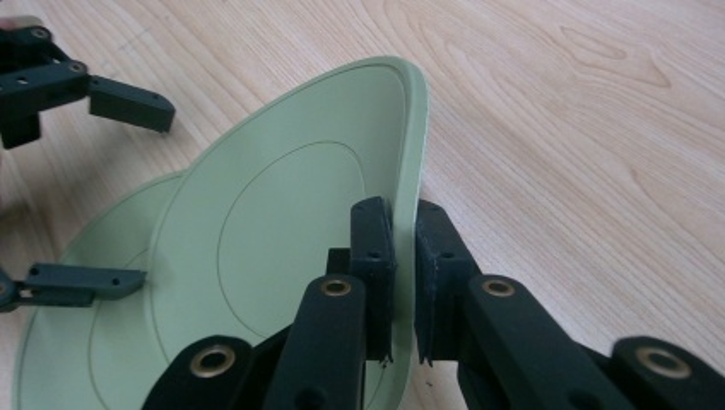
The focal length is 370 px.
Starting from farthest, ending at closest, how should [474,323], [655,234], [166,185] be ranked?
1. [166,185]
2. [655,234]
3. [474,323]

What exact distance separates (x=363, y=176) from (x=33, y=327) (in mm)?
174

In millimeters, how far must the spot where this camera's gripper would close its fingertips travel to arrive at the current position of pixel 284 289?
66

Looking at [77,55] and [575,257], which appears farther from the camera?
[77,55]

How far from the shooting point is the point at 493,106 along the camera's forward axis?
0.628 ft

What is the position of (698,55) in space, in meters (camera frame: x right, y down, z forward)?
(0.166, -0.074, 0.183)

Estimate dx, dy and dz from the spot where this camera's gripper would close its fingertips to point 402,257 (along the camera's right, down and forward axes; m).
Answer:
(0.001, 0.006, -0.020)

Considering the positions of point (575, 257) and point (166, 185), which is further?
point (166, 185)

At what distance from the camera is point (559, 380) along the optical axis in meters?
0.049

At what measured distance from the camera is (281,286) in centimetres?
15.7

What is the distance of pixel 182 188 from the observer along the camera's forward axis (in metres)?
0.191

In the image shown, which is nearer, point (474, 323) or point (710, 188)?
point (474, 323)

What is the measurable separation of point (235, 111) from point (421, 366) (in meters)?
0.171

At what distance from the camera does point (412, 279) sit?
9.0cm

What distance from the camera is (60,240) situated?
0.681 ft

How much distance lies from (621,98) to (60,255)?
305mm

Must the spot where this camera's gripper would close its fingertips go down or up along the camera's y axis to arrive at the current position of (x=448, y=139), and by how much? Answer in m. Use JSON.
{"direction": "up", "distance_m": 0.040}

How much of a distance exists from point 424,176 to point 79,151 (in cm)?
21.4

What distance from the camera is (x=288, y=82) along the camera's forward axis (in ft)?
0.724

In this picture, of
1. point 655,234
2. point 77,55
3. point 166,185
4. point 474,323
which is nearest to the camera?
point 474,323

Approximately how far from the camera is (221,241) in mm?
175

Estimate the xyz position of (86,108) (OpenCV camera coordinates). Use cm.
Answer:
(-18.3, -6.4, 24.4)

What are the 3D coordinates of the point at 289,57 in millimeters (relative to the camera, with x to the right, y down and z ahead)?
(-44, -91, 229)

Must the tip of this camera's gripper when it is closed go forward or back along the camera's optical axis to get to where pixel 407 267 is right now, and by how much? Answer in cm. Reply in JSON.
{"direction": "back", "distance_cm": 2.1}

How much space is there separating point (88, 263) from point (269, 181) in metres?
0.103

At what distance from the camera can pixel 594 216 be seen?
0.532ft

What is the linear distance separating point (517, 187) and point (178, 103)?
0.667 feet
